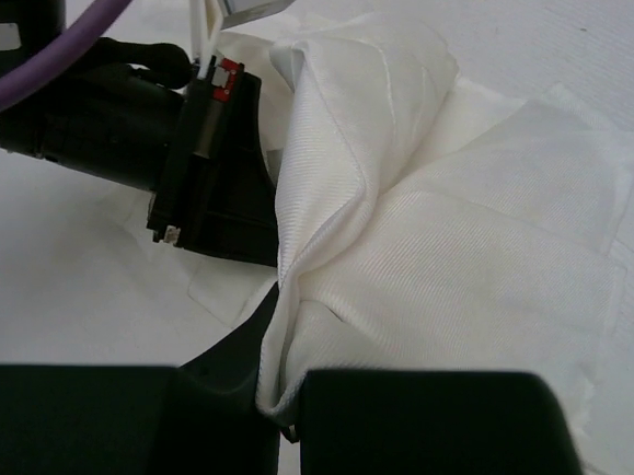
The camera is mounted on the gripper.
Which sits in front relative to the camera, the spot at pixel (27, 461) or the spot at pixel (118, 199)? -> the spot at pixel (27, 461)
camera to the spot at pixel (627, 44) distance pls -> 269 mm
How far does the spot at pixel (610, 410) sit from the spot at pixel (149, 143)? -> 280 mm
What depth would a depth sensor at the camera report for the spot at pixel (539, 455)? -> 29 mm
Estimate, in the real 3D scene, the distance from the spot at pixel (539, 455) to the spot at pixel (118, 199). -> 366 mm
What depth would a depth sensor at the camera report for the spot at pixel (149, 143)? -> 209 mm
